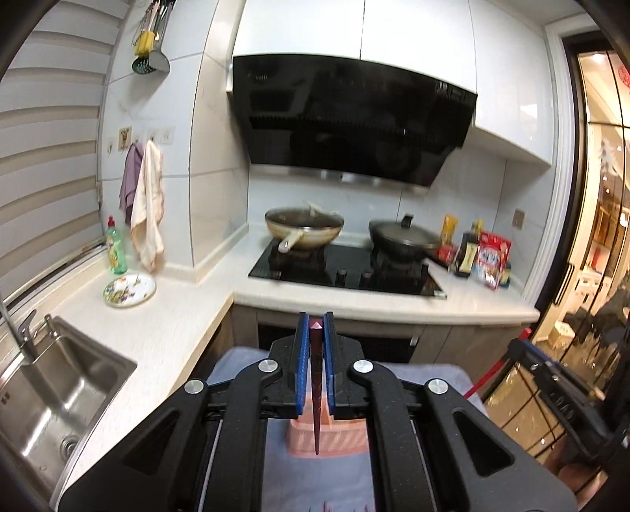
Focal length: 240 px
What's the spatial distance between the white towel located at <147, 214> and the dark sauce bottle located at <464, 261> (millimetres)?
Approximately 1297 mm.

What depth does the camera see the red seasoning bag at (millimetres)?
Approximately 949 mm.

